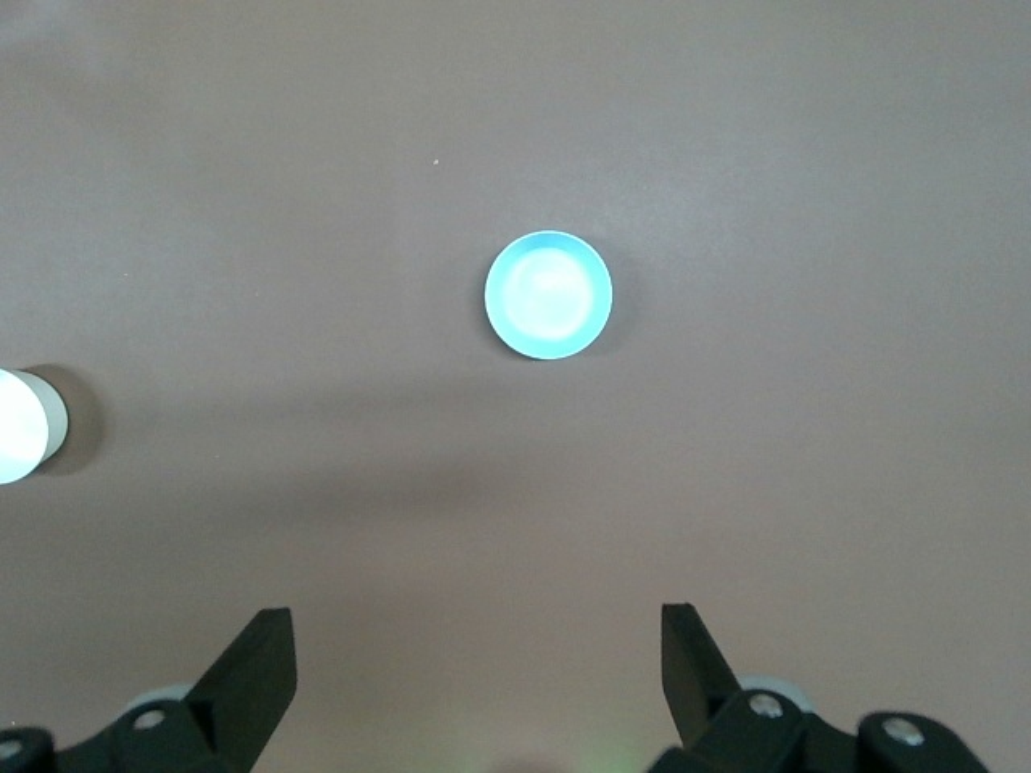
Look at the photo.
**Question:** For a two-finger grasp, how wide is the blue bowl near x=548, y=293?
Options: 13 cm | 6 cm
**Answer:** 13 cm

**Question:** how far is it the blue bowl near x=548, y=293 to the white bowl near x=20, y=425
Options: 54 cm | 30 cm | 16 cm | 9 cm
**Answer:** 54 cm

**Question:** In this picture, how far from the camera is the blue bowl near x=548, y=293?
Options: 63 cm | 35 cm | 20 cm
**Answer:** 63 cm

